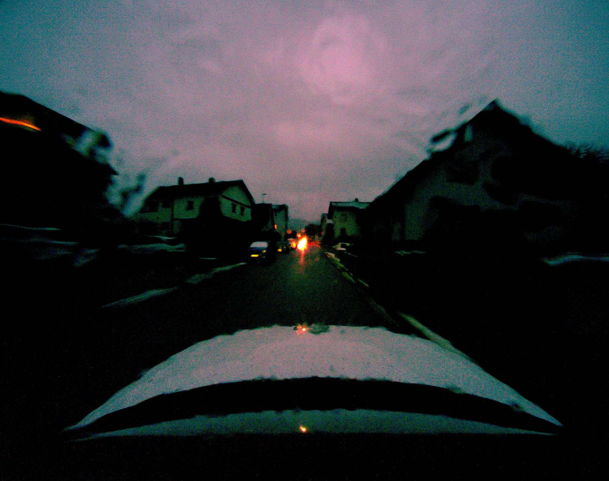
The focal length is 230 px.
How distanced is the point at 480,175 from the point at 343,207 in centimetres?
3164

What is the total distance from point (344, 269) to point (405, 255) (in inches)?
117

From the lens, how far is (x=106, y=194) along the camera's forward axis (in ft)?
51.4

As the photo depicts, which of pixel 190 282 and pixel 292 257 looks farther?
pixel 292 257

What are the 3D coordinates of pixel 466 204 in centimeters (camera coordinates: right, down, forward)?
(981, -210, 1417)

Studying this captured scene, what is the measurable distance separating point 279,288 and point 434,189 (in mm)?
12127

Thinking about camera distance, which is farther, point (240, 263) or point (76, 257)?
point (240, 263)

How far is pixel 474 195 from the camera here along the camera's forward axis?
1418cm

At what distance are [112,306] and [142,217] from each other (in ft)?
96.1

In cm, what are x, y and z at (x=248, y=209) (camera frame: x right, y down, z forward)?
(-846, -417, 3215)

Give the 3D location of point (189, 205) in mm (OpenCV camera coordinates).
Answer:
(-14493, -3983, 27634)

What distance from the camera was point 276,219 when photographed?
54.7 metres

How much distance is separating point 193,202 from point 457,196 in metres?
26.7

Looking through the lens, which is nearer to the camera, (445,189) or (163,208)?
(445,189)

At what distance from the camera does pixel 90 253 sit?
8.48 m

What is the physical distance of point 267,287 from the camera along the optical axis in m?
7.70

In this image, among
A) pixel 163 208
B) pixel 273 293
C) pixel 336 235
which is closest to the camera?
pixel 273 293

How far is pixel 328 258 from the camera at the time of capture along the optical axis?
62.4 feet

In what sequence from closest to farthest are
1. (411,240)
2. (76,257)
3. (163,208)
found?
(76,257), (411,240), (163,208)

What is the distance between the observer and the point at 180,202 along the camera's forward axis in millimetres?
27873

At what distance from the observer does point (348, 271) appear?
10.3 meters

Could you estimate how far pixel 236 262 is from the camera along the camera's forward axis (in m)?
15.1

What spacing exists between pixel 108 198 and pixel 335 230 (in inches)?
1395
